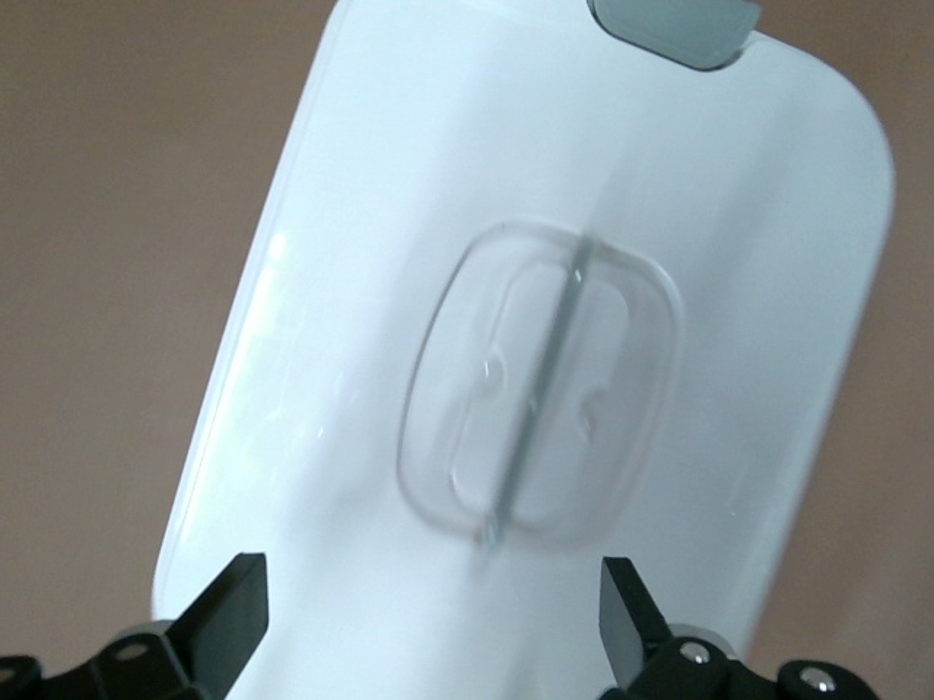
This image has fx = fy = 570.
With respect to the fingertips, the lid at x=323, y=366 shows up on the left side of the frame.
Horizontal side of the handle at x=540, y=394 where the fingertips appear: left
